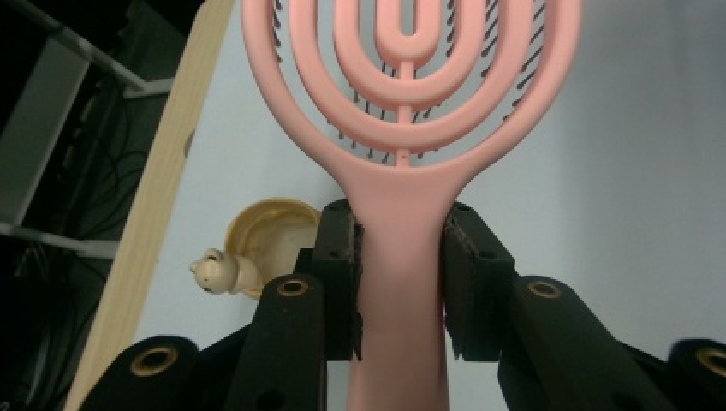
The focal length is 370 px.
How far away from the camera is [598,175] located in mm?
254

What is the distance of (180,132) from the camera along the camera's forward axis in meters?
0.469

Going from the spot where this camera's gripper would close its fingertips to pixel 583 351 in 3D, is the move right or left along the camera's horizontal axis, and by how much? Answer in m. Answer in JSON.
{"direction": "right", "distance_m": 0.020}

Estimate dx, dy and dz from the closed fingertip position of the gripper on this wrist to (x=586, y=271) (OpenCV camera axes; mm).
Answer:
(134, 35, 123)

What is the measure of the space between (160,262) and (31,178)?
1405mm

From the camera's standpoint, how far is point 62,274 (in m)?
1.521

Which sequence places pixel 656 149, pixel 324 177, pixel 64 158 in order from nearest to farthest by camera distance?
pixel 656 149, pixel 324 177, pixel 64 158

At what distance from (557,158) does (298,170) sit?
0.717ft

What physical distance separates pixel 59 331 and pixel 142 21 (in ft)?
5.169

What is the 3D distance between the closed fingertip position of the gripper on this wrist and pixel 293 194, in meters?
0.244

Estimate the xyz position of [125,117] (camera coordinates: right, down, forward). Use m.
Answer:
(-1.114, -0.415, 1.734)

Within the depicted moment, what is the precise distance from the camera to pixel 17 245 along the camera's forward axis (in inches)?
52.10

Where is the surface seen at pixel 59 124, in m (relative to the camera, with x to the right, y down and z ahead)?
(-1.188, -0.318, 1.440)

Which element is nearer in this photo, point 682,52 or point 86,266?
point 682,52

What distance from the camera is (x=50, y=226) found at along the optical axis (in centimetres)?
159.4

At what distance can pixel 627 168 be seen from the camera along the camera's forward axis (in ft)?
0.814

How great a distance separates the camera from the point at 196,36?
1.719 ft

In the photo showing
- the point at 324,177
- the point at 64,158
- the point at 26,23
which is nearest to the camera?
the point at 324,177

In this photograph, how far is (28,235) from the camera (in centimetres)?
128.9

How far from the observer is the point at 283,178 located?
0.356 meters

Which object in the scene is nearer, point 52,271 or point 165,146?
point 165,146

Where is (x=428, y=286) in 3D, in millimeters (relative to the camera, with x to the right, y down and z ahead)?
(14, 17, 79)

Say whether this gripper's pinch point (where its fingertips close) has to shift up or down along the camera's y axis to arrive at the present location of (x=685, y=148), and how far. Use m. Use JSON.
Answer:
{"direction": "up", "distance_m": 0.045}

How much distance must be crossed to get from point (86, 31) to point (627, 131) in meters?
2.027

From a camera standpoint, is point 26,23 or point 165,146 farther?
point 26,23

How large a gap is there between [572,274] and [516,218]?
5.1 centimetres
